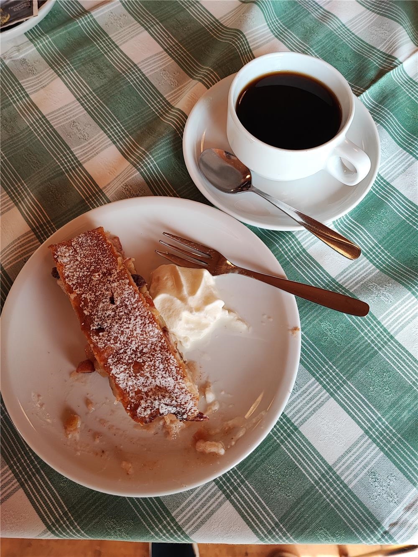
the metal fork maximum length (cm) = 14.5
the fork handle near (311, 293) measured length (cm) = 9.3
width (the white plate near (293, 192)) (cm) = 13.4
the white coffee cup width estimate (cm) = 8.6
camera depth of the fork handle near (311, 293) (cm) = 37.9
